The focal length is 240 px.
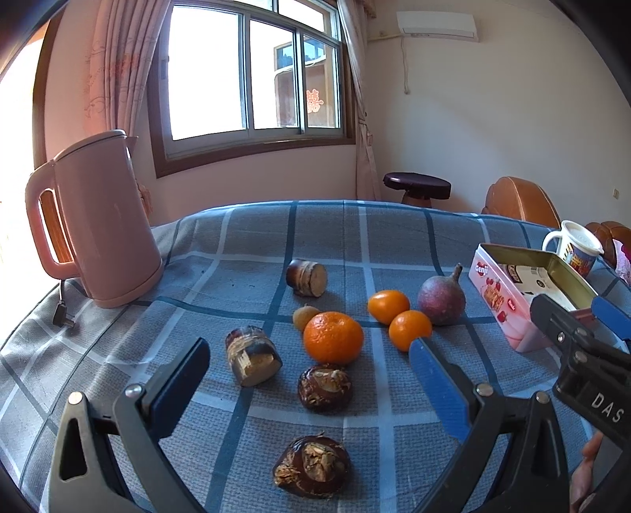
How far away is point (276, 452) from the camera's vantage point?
0.406 feet

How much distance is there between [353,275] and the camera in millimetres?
297

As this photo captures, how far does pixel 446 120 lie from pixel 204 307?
8.253 feet

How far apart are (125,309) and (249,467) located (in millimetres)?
259

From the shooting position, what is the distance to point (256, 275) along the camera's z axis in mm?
307

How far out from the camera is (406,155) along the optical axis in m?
2.12

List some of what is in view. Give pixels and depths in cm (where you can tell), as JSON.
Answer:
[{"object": "pink electric kettle", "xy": [95, 225]}, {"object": "stem", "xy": [442, 301], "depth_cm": 19.7}]

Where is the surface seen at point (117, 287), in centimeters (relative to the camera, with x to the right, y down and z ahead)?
(-25.8, 2.4, 25.1)

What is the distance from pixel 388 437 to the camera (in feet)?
0.42

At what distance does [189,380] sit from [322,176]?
1923 millimetres

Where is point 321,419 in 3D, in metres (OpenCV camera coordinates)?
(0.009, 0.105, 0.146)

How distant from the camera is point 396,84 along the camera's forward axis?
5.811 feet

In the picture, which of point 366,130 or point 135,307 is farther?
point 366,130

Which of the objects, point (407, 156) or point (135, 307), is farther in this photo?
point (407, 156)

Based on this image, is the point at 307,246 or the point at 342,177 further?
the point at 342,177

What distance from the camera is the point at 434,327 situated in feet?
0.70

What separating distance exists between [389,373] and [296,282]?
0.14m

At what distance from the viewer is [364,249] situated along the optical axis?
0.33 meters
